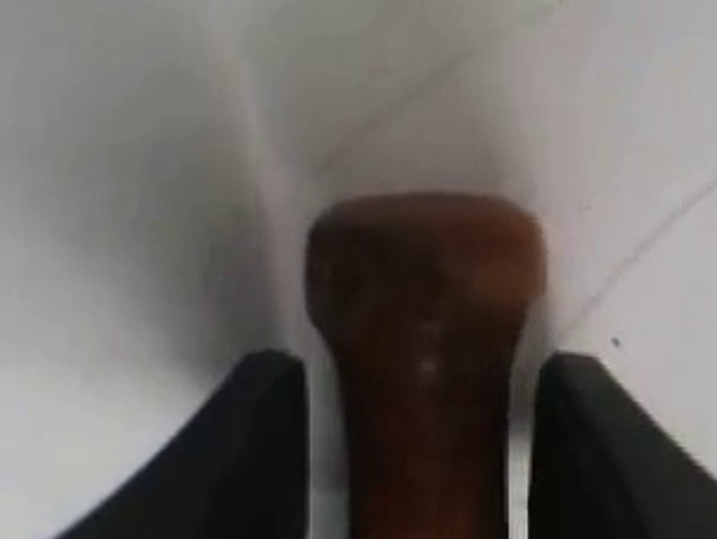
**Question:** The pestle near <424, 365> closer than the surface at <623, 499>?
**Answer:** No

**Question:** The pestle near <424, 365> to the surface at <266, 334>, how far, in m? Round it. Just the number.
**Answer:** 0.02

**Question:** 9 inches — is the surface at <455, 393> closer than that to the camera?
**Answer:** Yes

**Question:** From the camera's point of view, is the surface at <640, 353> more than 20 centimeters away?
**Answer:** No

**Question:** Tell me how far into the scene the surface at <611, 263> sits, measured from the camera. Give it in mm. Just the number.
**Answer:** 127

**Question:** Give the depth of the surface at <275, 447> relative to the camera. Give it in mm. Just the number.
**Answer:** 99

